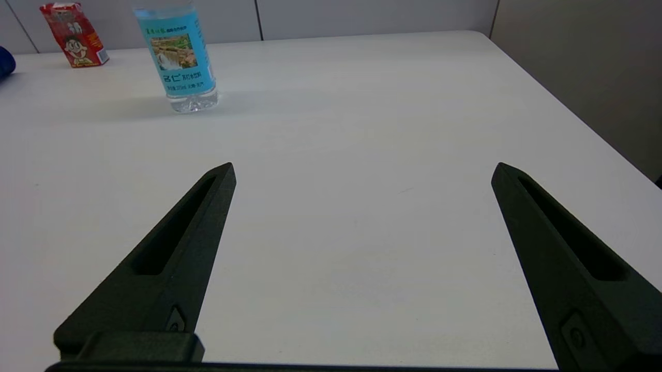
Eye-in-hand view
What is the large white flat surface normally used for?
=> Putting things on
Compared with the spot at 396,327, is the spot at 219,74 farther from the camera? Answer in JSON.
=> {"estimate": true}
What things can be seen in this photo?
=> A white table with a clear bottle with a blue label, a small red carton and part of a dark blue object, plus two black gripper fingers.
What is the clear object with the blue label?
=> A plastic bottle
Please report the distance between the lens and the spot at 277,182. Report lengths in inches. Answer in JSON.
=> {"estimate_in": 11.3}
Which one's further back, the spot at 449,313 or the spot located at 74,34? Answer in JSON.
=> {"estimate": "spot located at 74,34"}
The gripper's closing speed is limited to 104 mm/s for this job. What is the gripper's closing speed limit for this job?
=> 104 mm/s
